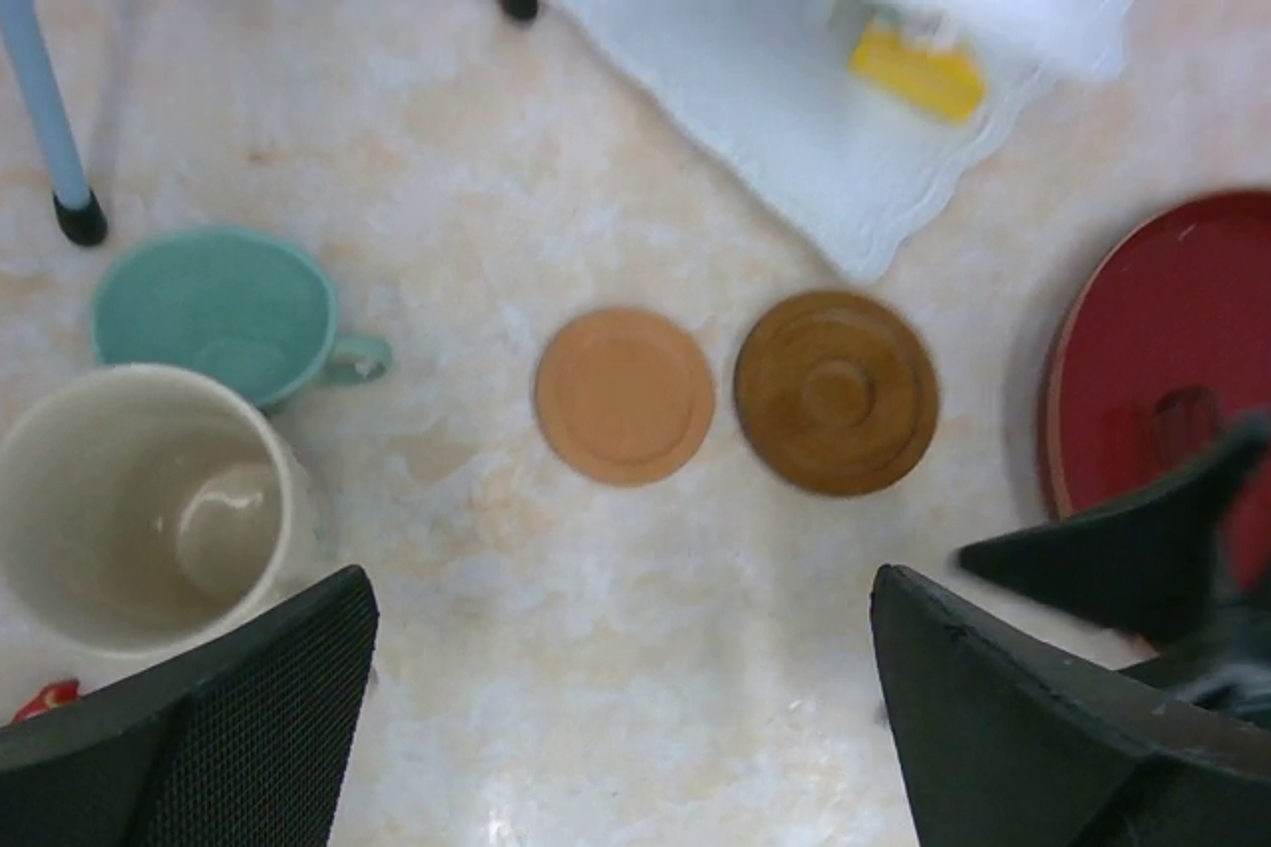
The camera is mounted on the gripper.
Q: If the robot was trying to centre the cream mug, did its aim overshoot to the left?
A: no
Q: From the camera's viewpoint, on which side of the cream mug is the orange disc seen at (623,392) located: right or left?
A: right
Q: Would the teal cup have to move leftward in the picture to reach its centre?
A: no
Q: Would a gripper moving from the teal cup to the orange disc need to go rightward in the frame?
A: yes
